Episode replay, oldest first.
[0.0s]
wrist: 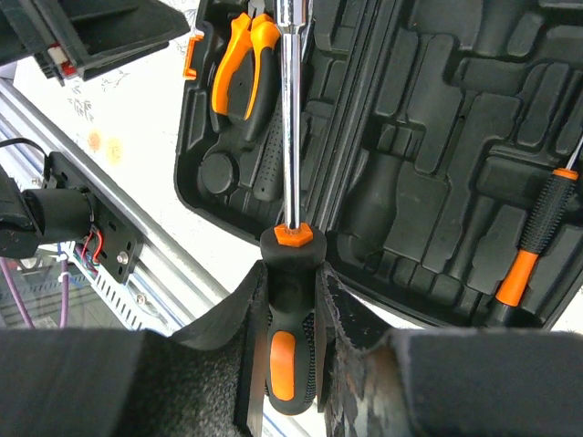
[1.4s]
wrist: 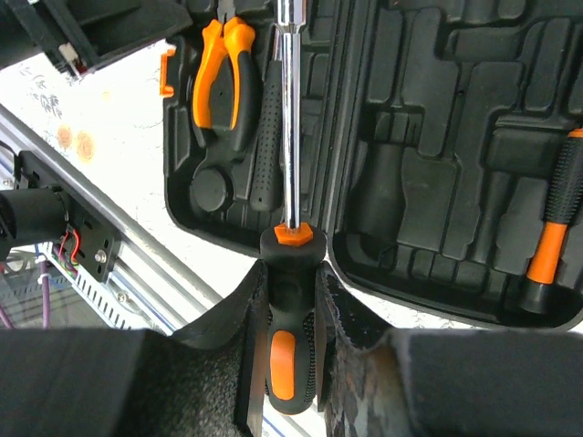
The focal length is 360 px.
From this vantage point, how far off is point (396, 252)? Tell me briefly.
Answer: Point (396, 252) sits 22.7 cm from the camera.
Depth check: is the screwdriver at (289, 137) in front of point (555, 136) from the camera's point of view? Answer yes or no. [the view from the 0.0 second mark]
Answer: yes
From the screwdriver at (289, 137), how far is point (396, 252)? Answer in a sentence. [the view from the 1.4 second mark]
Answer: distance from the screwdriver at (289, 137) to point (396, 252) is roughly 14.1 cm
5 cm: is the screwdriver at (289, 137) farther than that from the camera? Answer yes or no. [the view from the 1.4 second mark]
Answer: yes
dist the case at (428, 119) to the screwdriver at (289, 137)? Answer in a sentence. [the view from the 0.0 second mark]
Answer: The actual distance between the case at (428, 119) and the screwdriver at (289, 137) is close to 13.3 cm.
